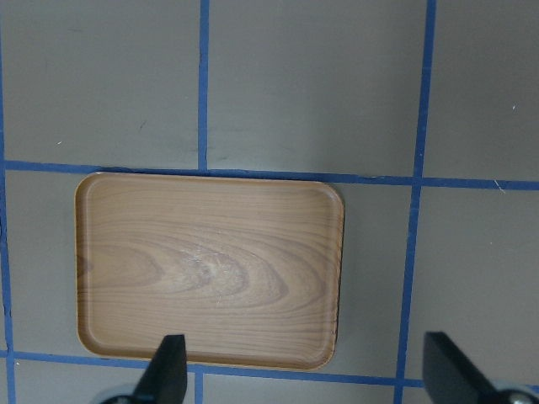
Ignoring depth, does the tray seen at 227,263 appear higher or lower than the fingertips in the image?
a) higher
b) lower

a

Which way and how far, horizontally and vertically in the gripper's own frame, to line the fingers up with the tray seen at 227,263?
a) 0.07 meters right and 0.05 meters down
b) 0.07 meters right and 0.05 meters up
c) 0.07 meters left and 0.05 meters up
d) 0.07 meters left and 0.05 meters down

d

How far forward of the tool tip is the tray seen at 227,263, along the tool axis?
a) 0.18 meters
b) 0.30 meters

b

